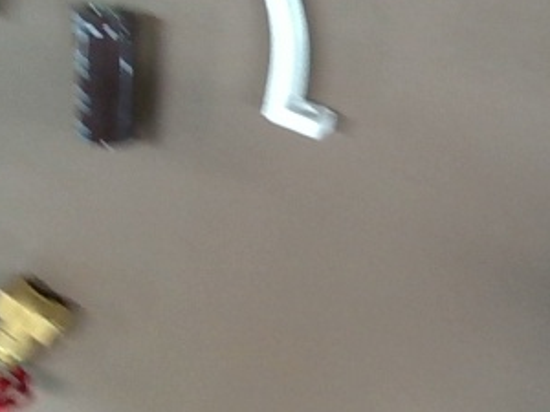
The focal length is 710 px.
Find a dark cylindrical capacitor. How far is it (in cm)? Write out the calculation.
Position in the image: (103, 28)
Edge pixels: (105, 6), (105, 143)
Size in pixels = 143 - 6 = 137 px
Physical size: about 6.3 cm
Depth = focal length * physical size / size in pixels = 710 * 6.3 / 137 = 32.6 cm
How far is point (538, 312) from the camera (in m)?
0.372
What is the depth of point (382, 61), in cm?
32.7
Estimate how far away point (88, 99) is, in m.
0.332
